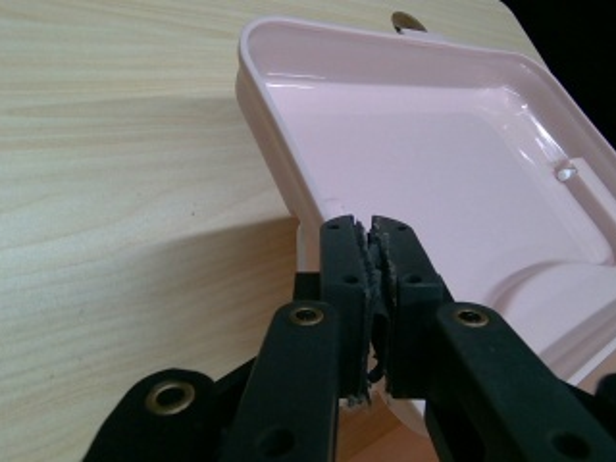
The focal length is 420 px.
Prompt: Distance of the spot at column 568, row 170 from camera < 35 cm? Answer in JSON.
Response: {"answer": true}

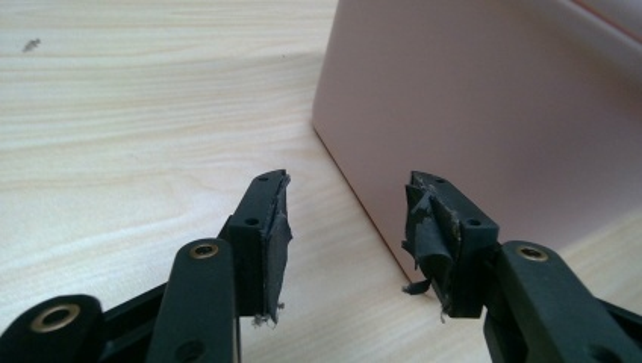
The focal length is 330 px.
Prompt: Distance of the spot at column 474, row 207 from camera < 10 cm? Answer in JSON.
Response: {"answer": true}

